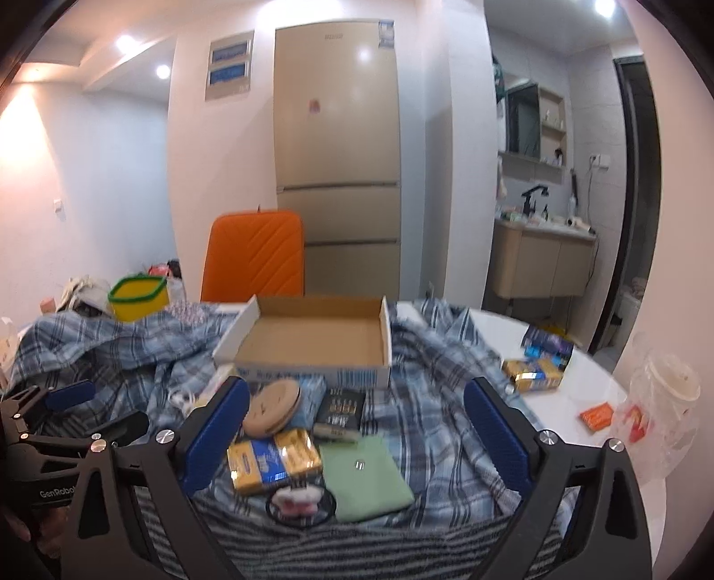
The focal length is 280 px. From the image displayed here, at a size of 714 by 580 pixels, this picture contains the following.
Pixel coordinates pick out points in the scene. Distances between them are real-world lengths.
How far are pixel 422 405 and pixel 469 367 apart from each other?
0.08m

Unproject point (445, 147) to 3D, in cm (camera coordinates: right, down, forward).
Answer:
(42.7, -74.1, 112.6)

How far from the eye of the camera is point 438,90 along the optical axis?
1059 millimetres

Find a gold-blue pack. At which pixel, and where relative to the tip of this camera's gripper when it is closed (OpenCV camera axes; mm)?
(275, 460), offset (-77, 112, 88)

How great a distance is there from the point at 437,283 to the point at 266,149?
1.26 metres

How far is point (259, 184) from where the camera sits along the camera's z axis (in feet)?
4.84

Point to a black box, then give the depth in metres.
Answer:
[339,411], 0.272 metres

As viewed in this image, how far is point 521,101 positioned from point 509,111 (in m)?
0.15

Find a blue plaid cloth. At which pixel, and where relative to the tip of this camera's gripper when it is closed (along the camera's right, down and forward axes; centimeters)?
(437, 402), offset (9.6, 8.4, 17.1)

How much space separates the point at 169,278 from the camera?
2288mm

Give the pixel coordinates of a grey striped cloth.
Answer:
(313, 549)

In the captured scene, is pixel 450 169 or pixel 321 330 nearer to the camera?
pixel 321 330

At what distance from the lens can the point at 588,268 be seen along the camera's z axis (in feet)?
4.17

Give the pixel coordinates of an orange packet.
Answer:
(596, 417)

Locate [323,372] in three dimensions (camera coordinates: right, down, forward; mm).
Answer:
(-40, 88, 327)

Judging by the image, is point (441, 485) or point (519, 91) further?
point (519, 91)

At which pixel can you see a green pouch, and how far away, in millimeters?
[362, 473], 220 millimeters

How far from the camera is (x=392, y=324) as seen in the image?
1.503 ft

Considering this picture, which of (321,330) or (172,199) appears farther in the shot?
(172,199)

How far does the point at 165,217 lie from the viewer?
268.8cm

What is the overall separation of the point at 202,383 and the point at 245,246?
0.51 meters

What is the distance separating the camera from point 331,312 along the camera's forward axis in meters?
0.49

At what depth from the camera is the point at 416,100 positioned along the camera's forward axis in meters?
1.30
